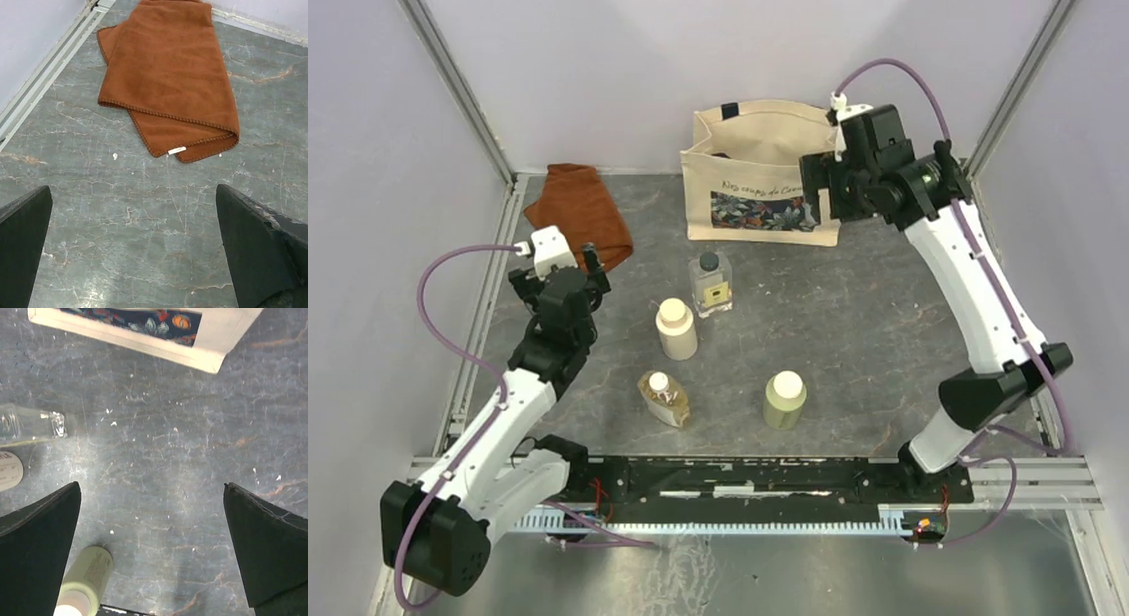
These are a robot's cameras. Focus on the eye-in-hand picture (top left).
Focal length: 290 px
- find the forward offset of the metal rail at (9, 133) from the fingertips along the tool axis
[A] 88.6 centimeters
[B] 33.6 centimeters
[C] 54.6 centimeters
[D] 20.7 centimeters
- D
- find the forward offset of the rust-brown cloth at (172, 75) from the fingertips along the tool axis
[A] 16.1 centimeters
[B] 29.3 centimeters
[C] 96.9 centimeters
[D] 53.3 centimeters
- B
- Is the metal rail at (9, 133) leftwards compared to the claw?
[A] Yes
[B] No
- A
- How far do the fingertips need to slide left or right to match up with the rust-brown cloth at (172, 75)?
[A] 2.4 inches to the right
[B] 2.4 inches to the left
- A
